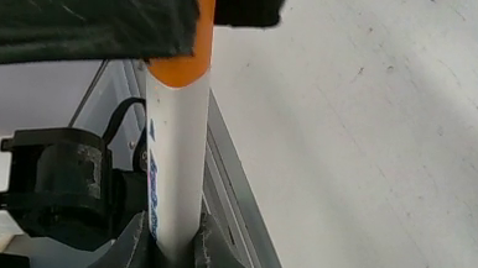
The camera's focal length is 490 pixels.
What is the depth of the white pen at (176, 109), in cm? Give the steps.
Physical size ≈ 1.2 cm
Edge pixels: (146, 109), (207, 109)
Size in the image = 207 − 146 = 61 px
Depth = focal length × physical size ÷ size in the image = 490 × 1.2 ÷ 61 = 9.6 cm
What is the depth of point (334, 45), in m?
0.33
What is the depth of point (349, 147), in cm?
30.2
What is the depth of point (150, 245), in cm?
12.5
